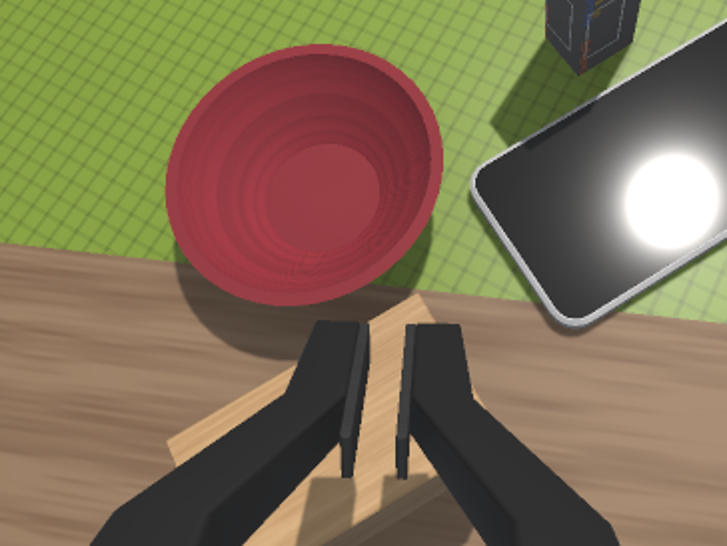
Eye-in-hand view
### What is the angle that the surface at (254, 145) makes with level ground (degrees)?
47

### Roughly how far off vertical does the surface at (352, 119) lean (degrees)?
44

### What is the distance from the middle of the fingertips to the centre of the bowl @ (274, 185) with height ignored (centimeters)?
9.5

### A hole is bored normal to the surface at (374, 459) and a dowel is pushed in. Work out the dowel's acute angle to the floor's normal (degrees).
0

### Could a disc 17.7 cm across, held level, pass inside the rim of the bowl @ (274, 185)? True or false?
false

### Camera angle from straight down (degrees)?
21

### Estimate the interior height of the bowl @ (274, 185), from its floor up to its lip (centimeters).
2.8

